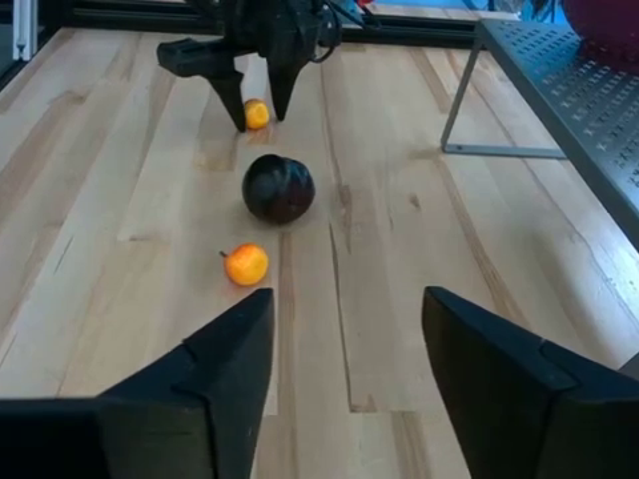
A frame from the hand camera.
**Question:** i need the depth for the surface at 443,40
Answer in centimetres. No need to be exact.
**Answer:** 69cm.

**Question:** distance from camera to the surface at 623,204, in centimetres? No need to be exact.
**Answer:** 22cm.

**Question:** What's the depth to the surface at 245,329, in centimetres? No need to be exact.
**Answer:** 8cm.

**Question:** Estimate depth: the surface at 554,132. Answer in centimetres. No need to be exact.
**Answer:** 27cm.

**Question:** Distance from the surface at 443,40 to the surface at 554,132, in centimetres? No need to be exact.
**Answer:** 49cm.

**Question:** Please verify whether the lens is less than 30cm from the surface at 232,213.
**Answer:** No.

